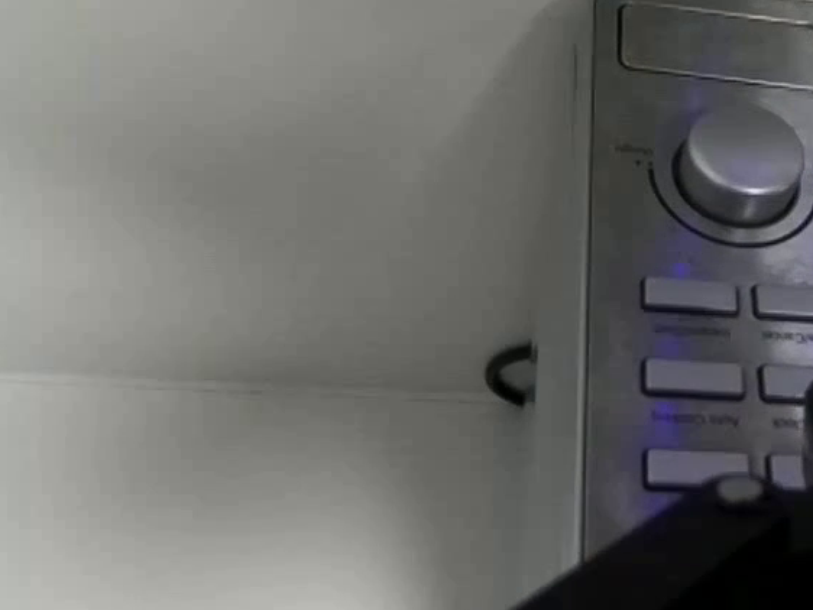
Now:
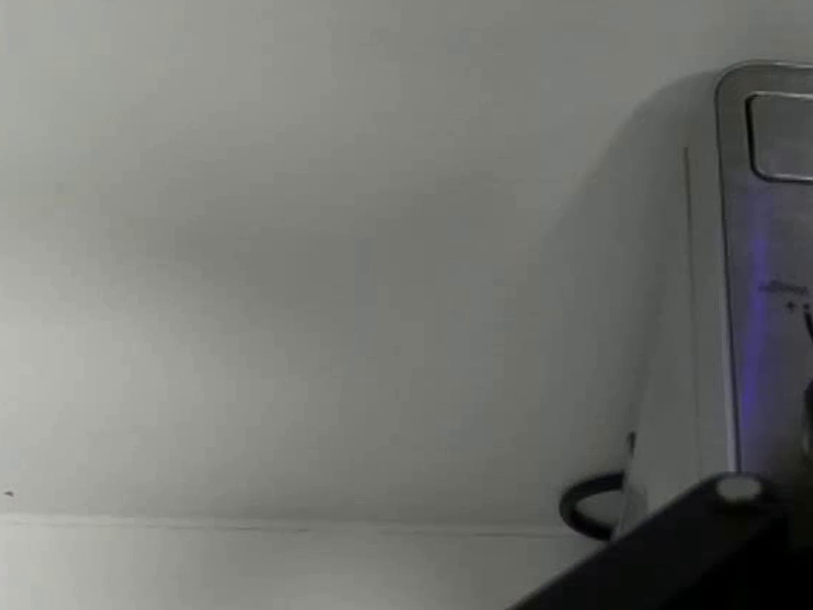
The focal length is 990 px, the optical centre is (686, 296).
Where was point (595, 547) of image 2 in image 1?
[515, 412]
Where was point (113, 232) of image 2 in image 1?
[90, 111]
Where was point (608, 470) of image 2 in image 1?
[519, 341]
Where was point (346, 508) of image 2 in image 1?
[292, 373]
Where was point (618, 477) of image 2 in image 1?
[527, 348]
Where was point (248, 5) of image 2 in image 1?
out of view
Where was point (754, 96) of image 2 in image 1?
[625, 4]
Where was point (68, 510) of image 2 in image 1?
[39, 373]
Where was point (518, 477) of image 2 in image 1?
[446, 345]
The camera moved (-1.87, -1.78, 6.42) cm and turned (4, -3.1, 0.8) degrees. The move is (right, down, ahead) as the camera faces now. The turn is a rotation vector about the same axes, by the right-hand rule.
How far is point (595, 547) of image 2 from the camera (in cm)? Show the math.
Match in image 1: (515, 412)
Lens distortion: small
With the camera's turn undone = (515, 412) rotated by (-4, 3.1, -0.8) degrees = (570, 484)
Disparity in y = 484 - 547 = -63 px
Pixels from centre = 484 - 296 = 188 px
Depth = (focal length * move down - pixels from centre * move ahead) / disparity = (990 * (-1.78) - 188 * 6.42) / (-63) = (-1762.2 - 1206.96) / (-63) = -2969.16 / (-63) = 47.1 cm
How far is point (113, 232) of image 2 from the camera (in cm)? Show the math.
Match in image 1: (90, 111)
Lens distortion: small
With the camera's turn undone = (90, 111) rotated by (-4, 3.1, -0.8) degrees = (164, 194)
Disparity in x = 164 - 113 = 51 px
Pixels from centre = 164 - 686 = -522 px
Depth = (focal length * move right - pixels from centre * move ahead) / disparity = (990 * (-1.87) - (-522) * 6.42) / 51 = (-1851.3 - (-3351.24)) / 51 = 1499.94 / 51 = 29.4 cm
